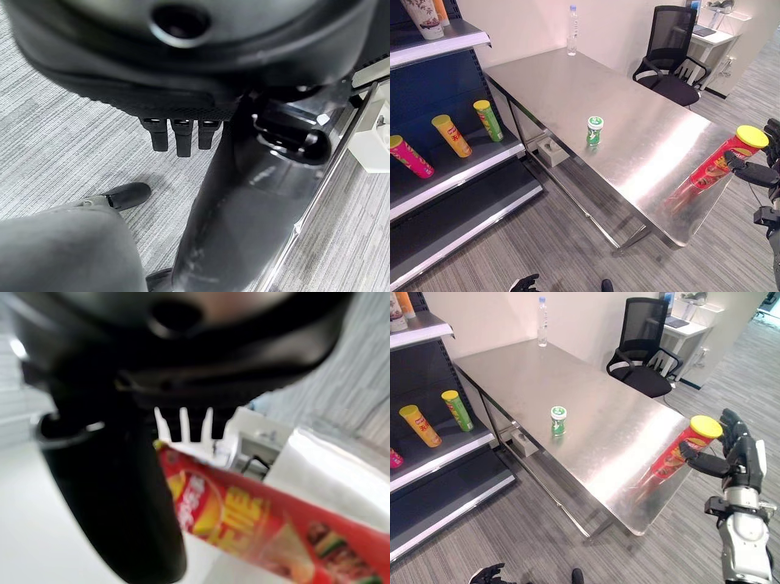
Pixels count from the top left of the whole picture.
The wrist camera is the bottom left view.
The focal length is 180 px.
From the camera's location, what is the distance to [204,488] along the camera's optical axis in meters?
0.142

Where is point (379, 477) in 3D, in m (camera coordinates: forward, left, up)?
(0.249, -0.248, -0.044)

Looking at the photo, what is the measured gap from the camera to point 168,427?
0.138m

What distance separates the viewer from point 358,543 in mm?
116

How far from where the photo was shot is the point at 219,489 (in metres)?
0.141

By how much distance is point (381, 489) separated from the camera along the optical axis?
232mm

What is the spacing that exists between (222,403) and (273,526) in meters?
0.098

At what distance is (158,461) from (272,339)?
0.053 metres

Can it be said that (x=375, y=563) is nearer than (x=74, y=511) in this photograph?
No

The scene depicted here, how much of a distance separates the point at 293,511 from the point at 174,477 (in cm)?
8.9

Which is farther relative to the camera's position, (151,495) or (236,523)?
(236,523)

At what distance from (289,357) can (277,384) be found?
0.42 inches

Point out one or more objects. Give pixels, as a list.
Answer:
- red can [256,520]

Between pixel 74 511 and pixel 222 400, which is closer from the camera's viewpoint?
pixel 74 511

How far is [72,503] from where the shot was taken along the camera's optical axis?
1.82 inches

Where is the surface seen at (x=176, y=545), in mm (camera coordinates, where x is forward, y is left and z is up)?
(64, 6, -34)

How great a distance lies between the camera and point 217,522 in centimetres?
13.6

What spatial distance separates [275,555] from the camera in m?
0.124
